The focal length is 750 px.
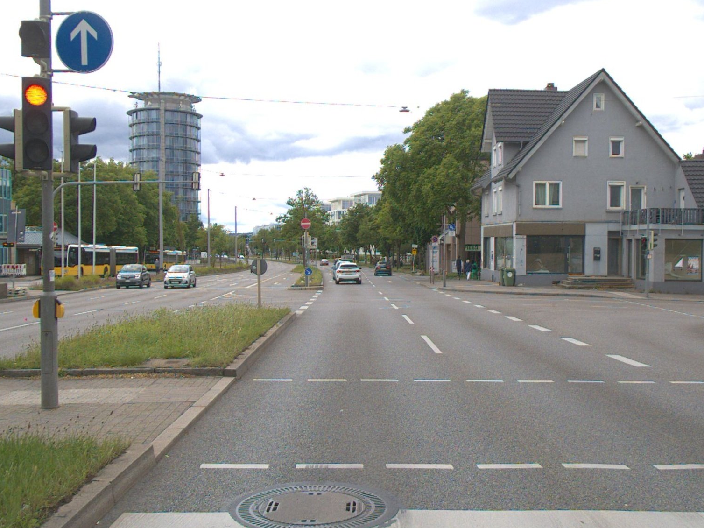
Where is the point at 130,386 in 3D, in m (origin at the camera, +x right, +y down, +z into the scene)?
(-2.63, 1.39, 9.08)

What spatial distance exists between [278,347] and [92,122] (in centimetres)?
655

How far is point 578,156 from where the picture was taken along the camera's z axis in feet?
143

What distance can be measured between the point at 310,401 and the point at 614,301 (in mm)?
27296

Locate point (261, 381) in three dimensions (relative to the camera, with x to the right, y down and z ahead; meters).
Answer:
(-1.16, 1.44, 9.77)

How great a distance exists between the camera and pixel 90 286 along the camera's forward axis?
47.0 metres

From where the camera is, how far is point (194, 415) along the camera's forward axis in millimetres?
7381

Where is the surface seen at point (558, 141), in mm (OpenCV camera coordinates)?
(11986, -6780, 43499)

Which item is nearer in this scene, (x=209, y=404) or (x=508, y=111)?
(x=209, y=404)

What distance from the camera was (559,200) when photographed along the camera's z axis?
43.5 m

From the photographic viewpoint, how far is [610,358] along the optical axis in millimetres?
12471

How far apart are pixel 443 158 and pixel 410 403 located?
53553 millimetres

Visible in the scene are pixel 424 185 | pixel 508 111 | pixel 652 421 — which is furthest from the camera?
pixel 424 185

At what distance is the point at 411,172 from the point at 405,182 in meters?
6.06

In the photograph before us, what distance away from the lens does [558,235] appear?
43.7m

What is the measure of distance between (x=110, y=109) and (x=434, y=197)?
5132 centimetres

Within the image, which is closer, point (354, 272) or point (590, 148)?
point (590, 148)

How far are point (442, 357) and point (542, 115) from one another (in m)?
38.1

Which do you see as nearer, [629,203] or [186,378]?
[186,378]

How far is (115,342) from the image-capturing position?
432 inches

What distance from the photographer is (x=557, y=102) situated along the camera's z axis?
48.2 meters

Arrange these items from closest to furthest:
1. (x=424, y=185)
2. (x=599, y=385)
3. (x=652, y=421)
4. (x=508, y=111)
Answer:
(x=652, y=421) < (x=599, y=385) < (x=508, y=111) < (x=424, y=185)

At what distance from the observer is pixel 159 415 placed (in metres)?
7.33
